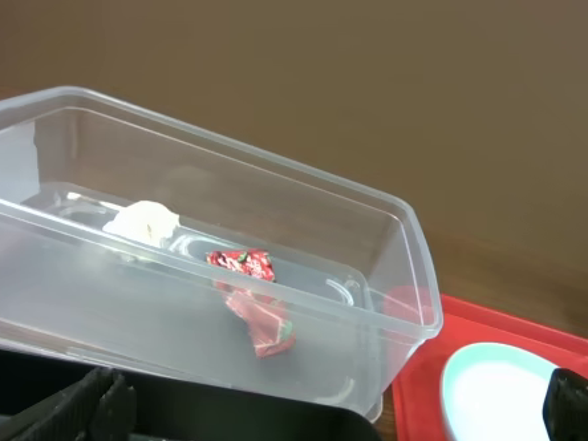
how far sideways is the red tray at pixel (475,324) from the tool tip
Roughly is fine. 0.14 m right
The gripper needs to line up with the red wrapper; what side-to-side move does that take? Roughly is fine. 0.05 m left
which way to nudge the arm for the light blue plate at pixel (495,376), left or right right
how far ahead of the gripper tips is the light blue plate along its axis
Roughly is fine. roughly 0.22 m
